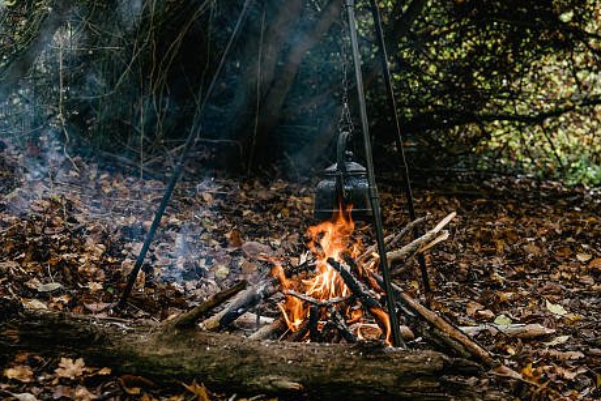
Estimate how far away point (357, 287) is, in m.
3.728
